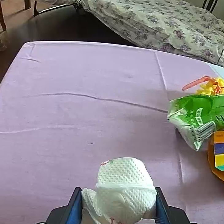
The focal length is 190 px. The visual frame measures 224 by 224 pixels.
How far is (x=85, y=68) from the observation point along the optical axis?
0.842ft

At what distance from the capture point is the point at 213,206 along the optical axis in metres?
0.150

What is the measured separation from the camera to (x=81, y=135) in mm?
188

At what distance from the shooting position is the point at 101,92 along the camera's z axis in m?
0.230

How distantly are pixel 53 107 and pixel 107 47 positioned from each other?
0.481 ft

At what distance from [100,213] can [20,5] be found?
2.370m

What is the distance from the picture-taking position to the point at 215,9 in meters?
1.240

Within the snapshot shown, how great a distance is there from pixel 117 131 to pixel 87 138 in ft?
0.106

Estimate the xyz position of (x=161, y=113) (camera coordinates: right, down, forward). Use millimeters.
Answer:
(58, 1, 218)

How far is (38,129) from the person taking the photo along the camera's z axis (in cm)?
18.7

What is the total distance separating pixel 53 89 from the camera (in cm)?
22.6

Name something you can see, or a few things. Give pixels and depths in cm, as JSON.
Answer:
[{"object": "crumpled white tissue", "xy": [122, 195], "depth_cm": 9.4}, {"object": "bed", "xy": [164, 19], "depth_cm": 79.5}, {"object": "purple table", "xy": [72, 120], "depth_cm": 19.8}]

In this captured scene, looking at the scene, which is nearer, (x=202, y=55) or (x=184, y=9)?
(x=202, y=55)

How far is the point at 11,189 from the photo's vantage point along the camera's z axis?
144 millimetres

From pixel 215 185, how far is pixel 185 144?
0.057m

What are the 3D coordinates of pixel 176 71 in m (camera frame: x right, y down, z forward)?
(0.099, -0.065, 0.279)

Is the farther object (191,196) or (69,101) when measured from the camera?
(69,101)

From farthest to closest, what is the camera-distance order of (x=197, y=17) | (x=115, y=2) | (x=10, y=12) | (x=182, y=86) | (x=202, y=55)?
1. (x=10, y=12)
2. (x=197, y=17)
3. (x=115, y=2)
4. (x=202, y=55)
5. (x=182, y=86)
